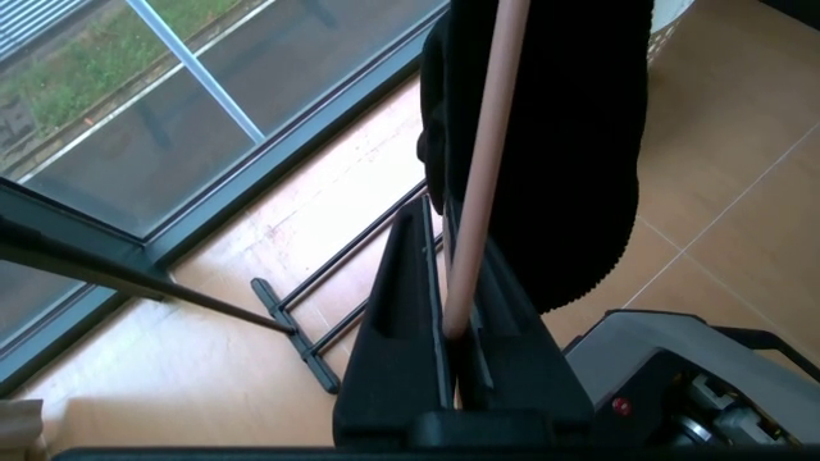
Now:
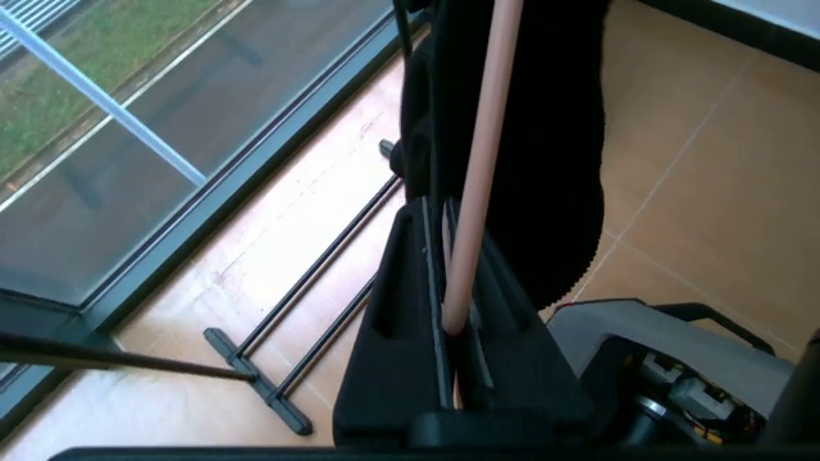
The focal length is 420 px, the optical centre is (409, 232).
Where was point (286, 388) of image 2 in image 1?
[321, 347]
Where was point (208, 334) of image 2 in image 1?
[254, 284]
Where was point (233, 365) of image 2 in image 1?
[275, 317]
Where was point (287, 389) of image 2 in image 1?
[322, 348]
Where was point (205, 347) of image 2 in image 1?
[251, 295]
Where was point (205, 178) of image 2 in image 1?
[264, 136]
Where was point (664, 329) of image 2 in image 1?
[721, 352]
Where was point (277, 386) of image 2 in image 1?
[313, 343]
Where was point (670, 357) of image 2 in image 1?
[726, 383]
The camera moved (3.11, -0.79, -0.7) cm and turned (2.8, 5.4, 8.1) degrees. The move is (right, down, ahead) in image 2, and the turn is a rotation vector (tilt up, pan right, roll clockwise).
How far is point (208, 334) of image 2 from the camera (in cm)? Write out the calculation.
In image 1: (254, 284)
Lens distortion: small
Without the rotation = (254, 284) rotated by (-2.8, -5.4, -8.1) degrees = (217, 333)
Shift in x = 217 - 208 = 9 px, too small to triangulate
Estimated depth ≈ 110.3 cm
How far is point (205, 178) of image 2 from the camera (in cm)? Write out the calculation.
In image 1: (264, 136)
Lens distortion: small
Without the rotation = (264, 136) rotated by (-2.8, -5.4, -8.1) degrees = (209, 179)
Shift in x = 209 - 205 = 4 px, too small to triangulate
Estimated depth ≈ 125.4 cm
